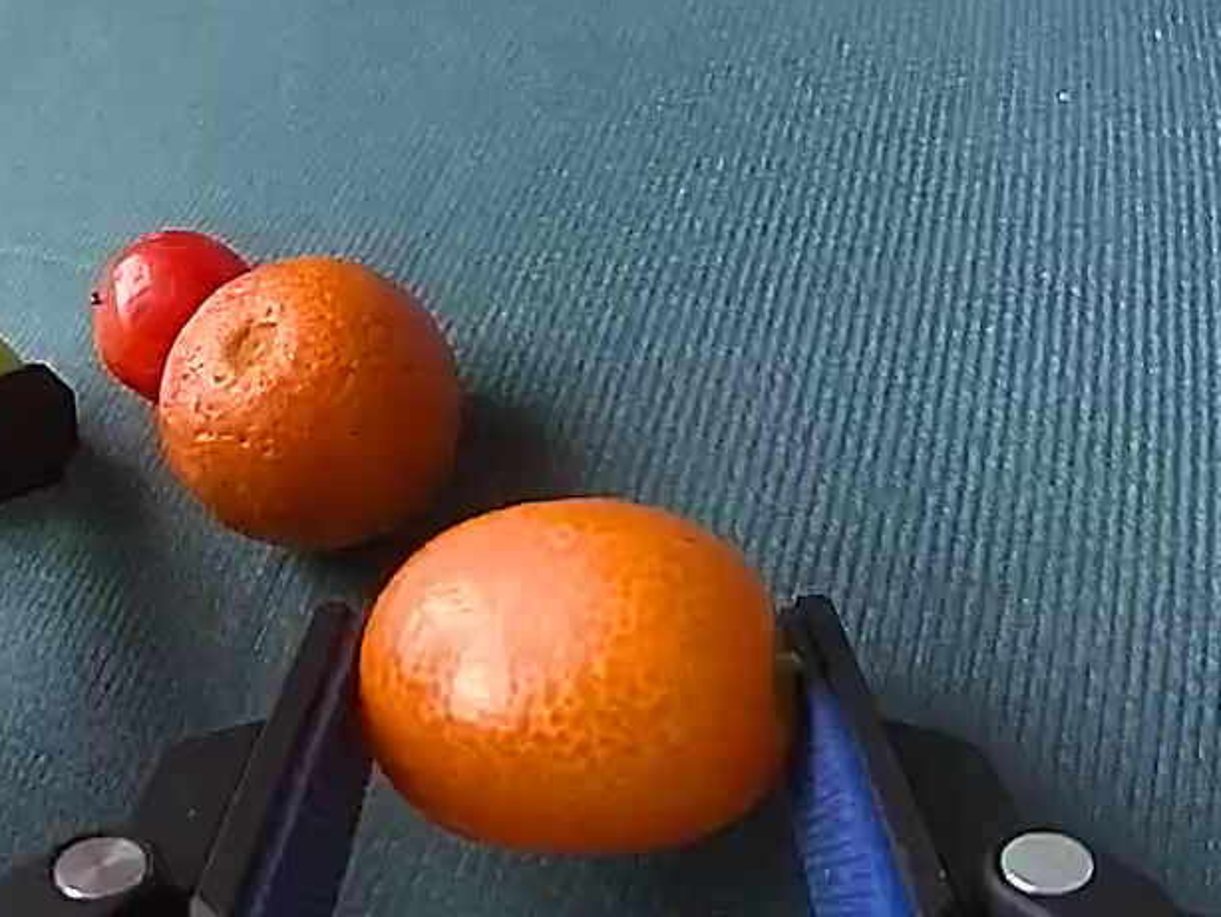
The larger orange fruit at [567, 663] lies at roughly 10 centimetres from the camera.
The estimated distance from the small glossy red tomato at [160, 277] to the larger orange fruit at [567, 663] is 10 centimetres.
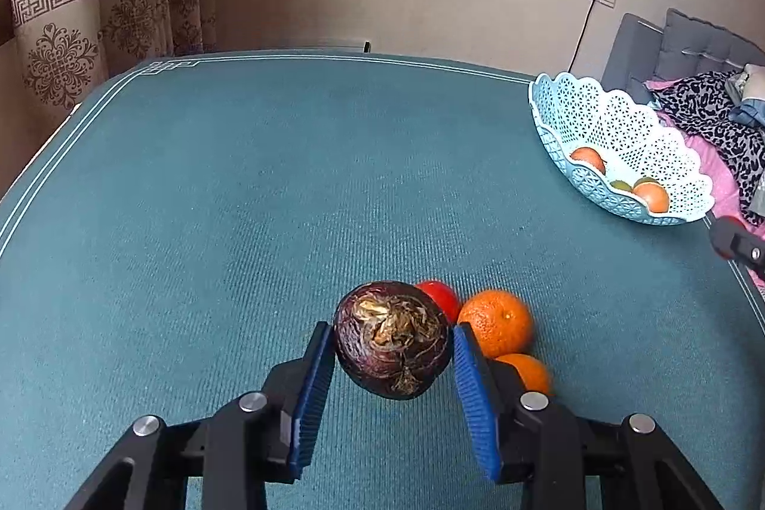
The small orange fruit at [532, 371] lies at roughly 15 centimetres from the camera.
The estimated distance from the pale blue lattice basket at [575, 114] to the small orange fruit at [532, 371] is 33 centimetres.
